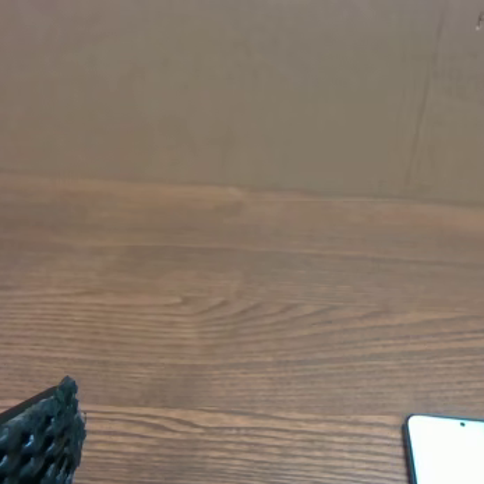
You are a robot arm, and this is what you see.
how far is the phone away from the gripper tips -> Approx. 22.9 cm
